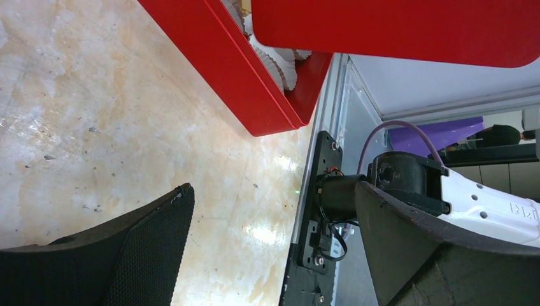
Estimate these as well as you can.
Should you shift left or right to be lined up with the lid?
right
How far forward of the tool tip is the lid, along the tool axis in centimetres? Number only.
9.0
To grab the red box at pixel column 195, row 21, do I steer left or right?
left
